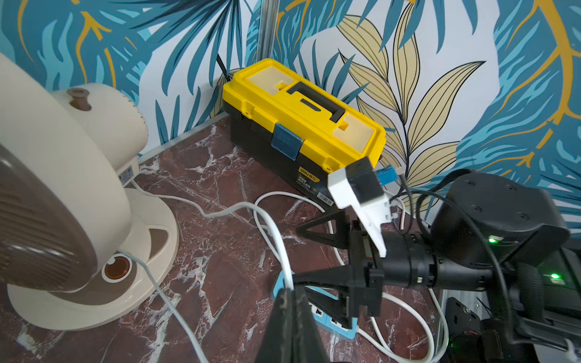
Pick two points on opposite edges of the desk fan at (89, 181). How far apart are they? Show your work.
Actual size ~ 30.8 cm
Endpoints: (89, 84), (89, 327)
Apparent size = 327 - 84 = 243 px
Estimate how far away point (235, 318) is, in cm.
34.7
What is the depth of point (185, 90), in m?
0.499
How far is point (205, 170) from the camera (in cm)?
49.2
